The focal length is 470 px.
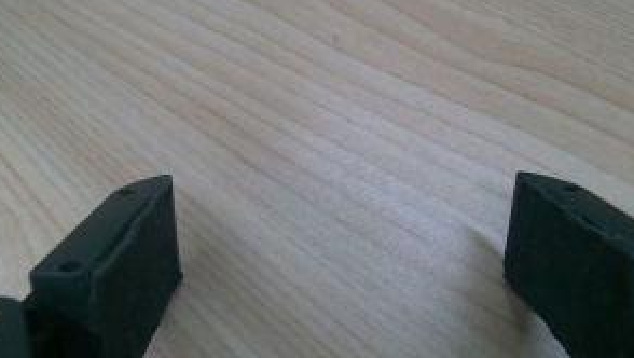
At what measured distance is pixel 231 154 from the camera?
0.395 feet

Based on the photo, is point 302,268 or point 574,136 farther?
point 574,136

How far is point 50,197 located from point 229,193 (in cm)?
4.3

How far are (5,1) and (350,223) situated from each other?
12.9 cm

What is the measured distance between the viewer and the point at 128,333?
6.6 cm

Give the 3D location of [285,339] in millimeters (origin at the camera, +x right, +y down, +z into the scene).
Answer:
(-7, 34, 100)

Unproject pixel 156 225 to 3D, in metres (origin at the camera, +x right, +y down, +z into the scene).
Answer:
(-0.027, 0.008, 0.078)

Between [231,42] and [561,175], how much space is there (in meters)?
0.098

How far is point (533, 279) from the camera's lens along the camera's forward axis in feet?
0.277

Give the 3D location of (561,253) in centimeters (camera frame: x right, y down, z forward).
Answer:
(4.0, 1.2, 7.7)

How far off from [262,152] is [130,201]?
49 millimetres

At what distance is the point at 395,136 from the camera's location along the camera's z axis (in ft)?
0.410

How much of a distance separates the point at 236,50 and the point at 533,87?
0.087m

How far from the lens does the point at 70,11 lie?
142 millimetres

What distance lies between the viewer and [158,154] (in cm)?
11.9

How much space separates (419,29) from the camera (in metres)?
0.144

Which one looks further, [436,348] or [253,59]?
[253,59]

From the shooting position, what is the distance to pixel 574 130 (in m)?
0.128

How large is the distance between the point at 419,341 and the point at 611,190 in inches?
2.54

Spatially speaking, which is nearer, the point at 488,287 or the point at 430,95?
the point at 488,287

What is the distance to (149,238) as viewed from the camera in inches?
2.95
